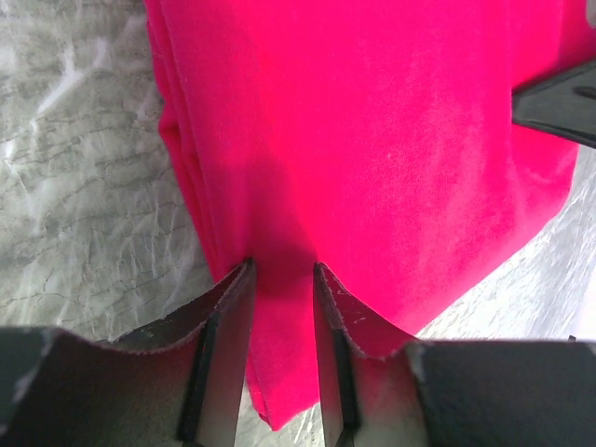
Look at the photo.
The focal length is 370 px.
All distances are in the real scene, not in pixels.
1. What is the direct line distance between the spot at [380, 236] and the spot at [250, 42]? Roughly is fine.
101 mm
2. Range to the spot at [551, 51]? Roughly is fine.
206 mm
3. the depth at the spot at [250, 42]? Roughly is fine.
119 mm
